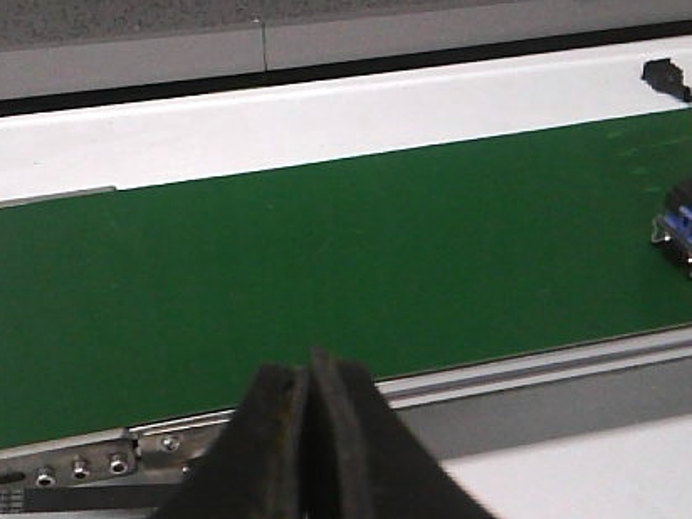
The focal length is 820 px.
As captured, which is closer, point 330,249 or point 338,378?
point 338,378

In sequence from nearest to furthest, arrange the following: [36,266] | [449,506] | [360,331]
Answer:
[449,506]
[360,331]
[36,266]

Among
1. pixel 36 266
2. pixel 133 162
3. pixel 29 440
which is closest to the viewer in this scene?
pixel 29 440

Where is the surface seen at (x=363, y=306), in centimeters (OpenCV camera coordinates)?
(0.8, 2.2, 38.1)

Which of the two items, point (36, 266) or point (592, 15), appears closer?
point (36, 266)

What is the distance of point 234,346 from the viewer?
0.364 m

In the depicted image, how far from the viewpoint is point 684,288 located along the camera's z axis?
0.389m

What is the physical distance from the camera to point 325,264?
39.9cm

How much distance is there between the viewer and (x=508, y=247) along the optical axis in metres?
0.408

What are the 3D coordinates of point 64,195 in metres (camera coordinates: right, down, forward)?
(-0.150, -0.034, 0.431)

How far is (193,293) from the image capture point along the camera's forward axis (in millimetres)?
386

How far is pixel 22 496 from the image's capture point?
1.043 ft

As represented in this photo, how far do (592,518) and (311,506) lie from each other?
0.305m

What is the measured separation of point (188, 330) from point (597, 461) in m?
0.203

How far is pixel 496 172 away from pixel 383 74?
21.6 centimetres

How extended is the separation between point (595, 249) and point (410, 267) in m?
0.090

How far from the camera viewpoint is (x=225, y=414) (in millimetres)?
342

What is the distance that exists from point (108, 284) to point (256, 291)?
71mm

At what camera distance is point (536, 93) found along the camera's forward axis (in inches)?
24.28

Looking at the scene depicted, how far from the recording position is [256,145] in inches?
22.55

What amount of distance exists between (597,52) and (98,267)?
44.2 centimetres

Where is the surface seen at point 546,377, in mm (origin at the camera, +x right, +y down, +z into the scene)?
(88, 52, 373)

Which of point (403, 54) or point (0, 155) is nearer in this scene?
point (0, 155)
